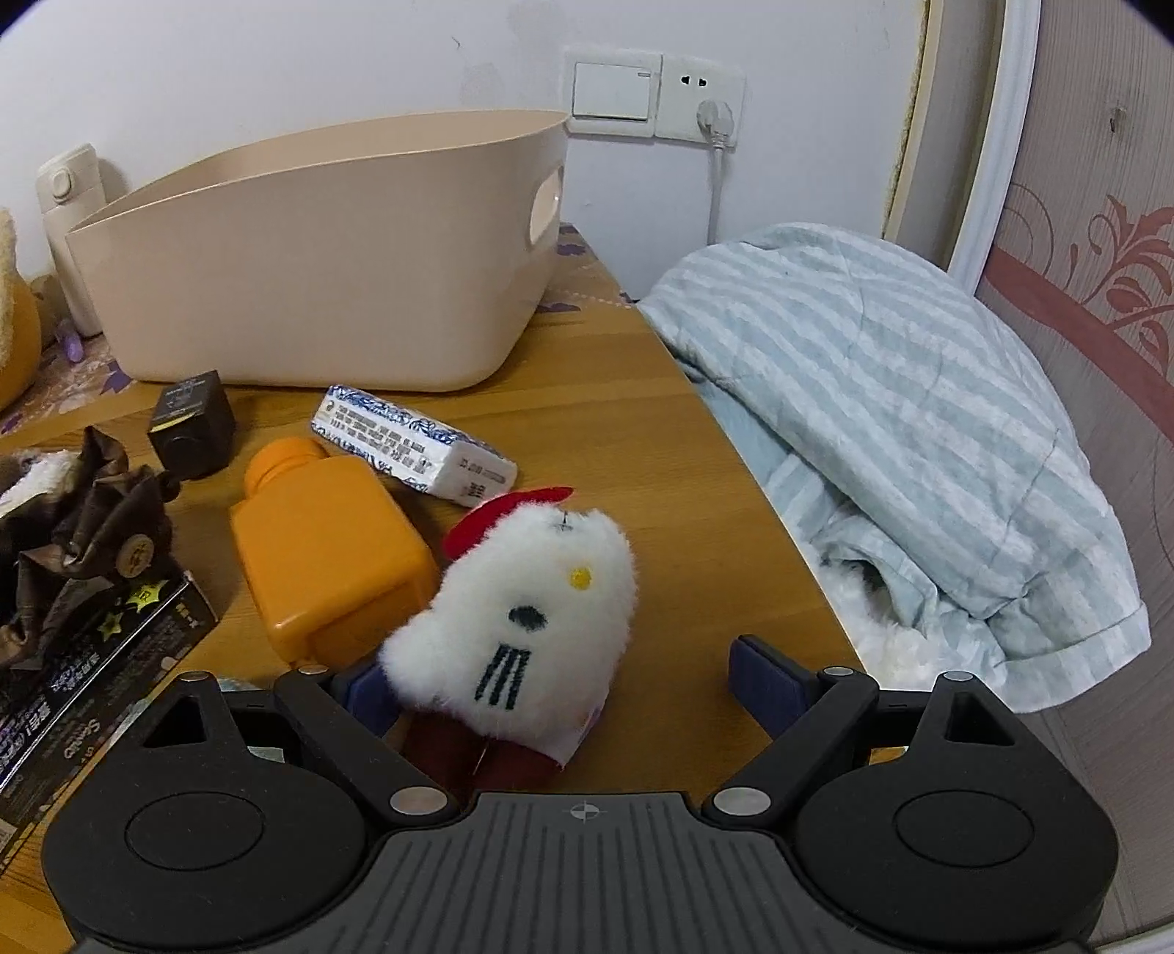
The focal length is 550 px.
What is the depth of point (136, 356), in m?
0.24
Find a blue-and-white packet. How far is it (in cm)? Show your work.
Pixel: (415, 448)
Endpoints: (400, 481), (428, 417)
Apparent size = sqrt((428 - 400)^2 + (481 - 417)^2) = 70 px
True size ≈ 2.2 cm
Depth = focal length * true size / apparent size = 550 * 2.2 / 70 = 17.3 cm
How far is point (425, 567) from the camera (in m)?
0.14
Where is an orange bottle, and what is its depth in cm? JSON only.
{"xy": [331, 558], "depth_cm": 13.7}
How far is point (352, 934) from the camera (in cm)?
3.5
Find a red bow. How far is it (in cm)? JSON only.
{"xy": [491, 519], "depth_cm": 14.6}
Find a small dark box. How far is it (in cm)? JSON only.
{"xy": [193, 426], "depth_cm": 19.2}
